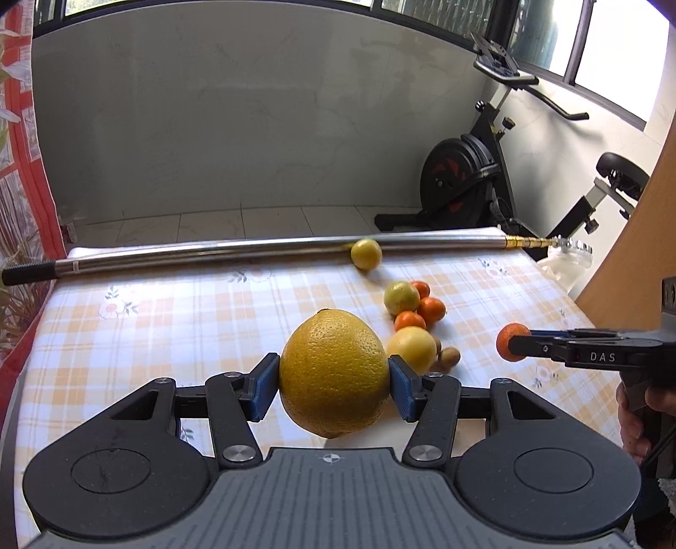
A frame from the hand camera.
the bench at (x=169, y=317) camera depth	0.35 m
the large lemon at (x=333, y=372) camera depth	0.12 m
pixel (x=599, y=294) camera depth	0.50 m
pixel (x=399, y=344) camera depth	0.33 m
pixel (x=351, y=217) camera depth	1.56 m
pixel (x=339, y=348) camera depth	0.12 m
